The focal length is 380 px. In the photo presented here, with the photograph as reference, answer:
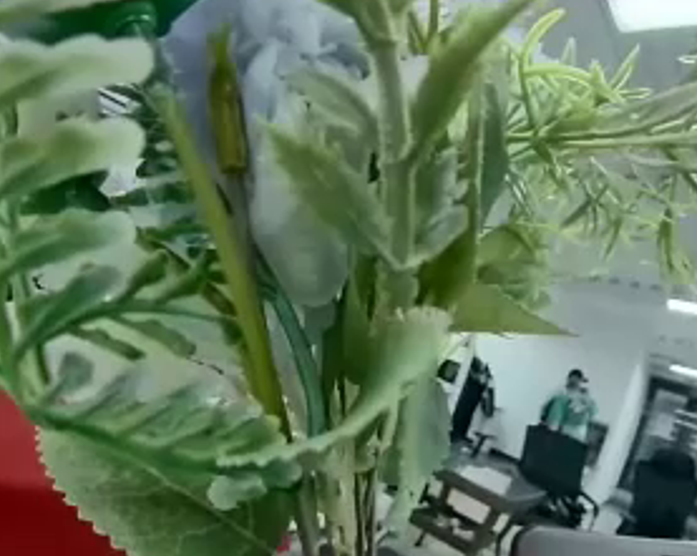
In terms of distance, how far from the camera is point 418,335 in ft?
0.256

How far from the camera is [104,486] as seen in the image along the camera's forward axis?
0.228 feet

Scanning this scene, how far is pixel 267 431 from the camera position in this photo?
73 mm

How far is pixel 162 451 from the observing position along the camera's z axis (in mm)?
68
